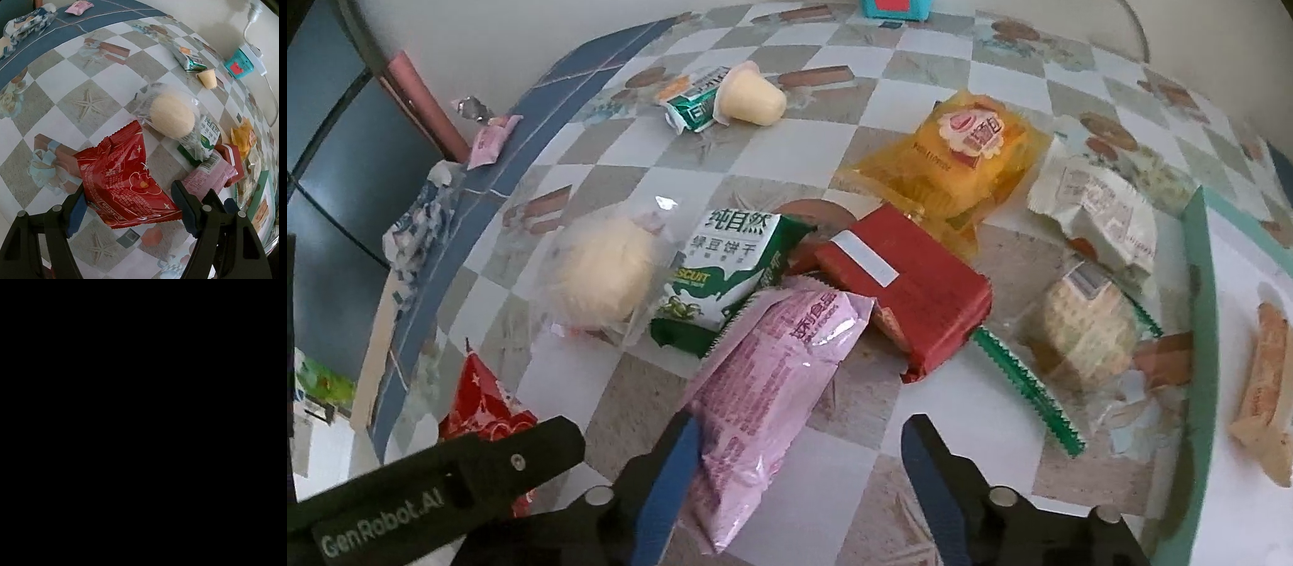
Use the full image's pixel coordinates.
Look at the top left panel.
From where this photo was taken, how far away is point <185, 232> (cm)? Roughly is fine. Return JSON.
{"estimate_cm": 15}

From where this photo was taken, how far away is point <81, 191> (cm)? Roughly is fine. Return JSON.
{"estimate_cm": 9}

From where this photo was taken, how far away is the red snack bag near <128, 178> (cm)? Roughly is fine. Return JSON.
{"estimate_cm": 8}

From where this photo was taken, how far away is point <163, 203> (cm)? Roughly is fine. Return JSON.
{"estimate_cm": 8}

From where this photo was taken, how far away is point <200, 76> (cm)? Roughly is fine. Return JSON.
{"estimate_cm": 22}

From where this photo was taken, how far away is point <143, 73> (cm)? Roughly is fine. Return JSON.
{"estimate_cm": 19}

